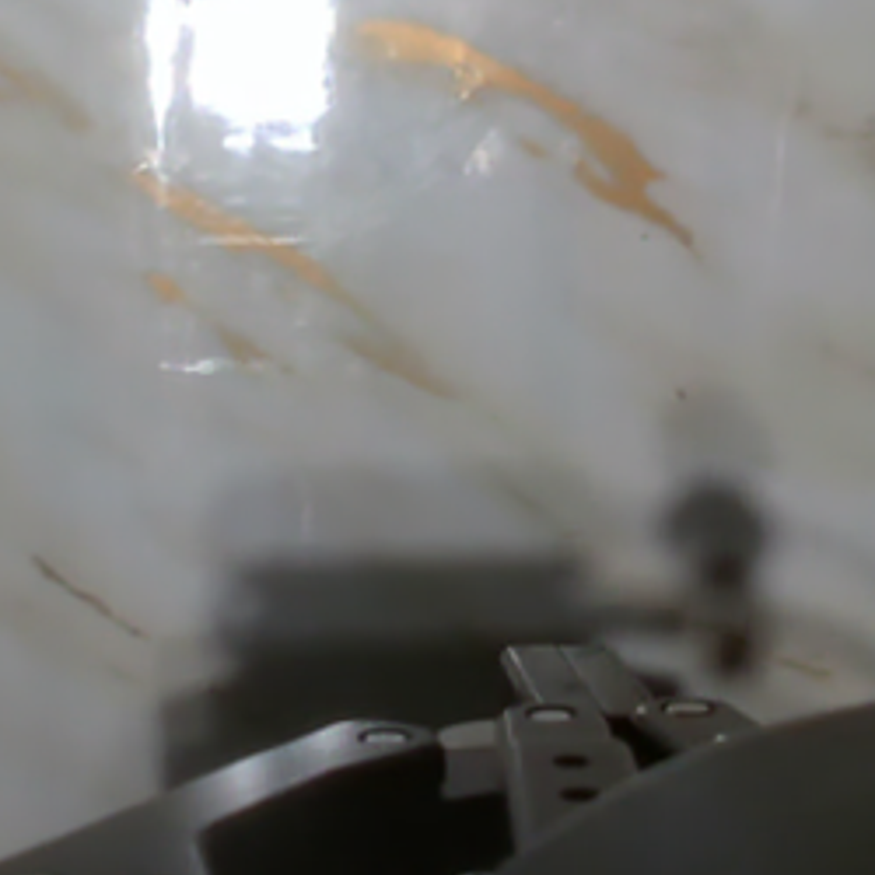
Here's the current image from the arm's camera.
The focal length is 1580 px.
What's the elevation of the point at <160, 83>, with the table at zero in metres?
0.000 m

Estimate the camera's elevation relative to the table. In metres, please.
0.435 m

